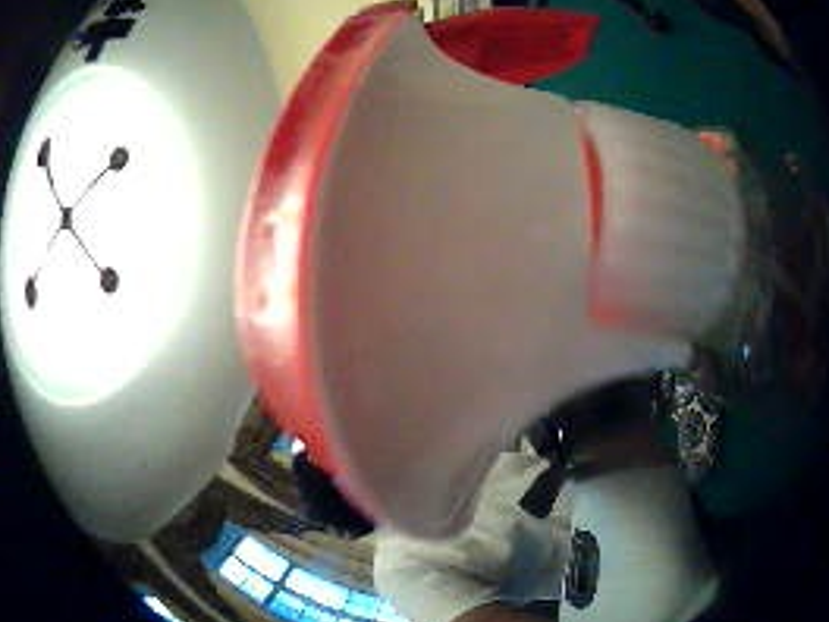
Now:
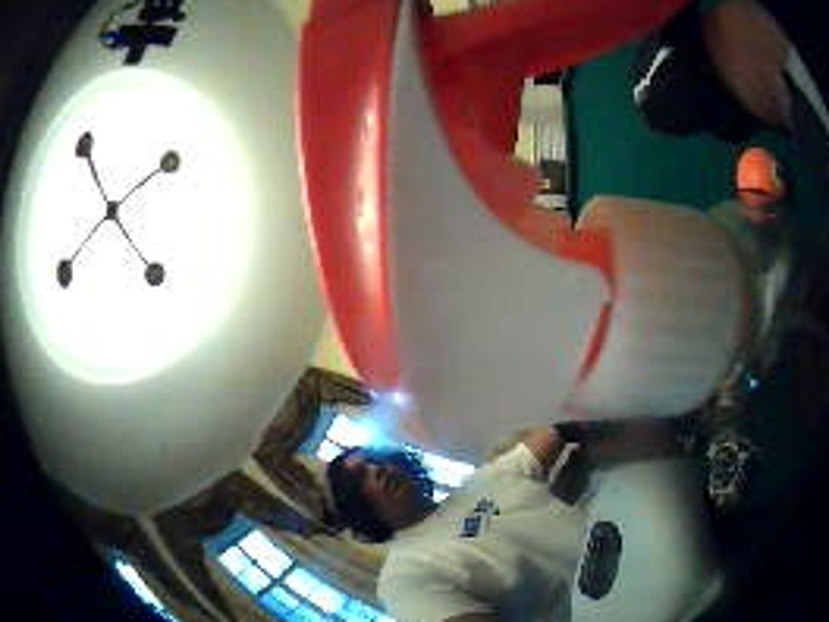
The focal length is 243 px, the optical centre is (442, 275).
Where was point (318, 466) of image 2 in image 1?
[294, 462]
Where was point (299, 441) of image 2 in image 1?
[273, 439]
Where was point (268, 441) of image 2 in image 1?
[241, 443]
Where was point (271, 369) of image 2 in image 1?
[233, 369]
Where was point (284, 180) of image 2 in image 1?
[229, 168]
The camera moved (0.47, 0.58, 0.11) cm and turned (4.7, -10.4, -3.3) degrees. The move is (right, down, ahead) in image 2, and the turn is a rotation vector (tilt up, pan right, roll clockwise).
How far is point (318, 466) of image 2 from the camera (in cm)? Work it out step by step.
In image 1: (294, 462)
Lens distortion: too large to triangulate
Depth by eye: about 201.4 cm
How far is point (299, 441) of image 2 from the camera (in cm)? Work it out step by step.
In image 1: (273, 439)
Lens distortion: too large to triangulate
Depth by eye: about 218.7 cm
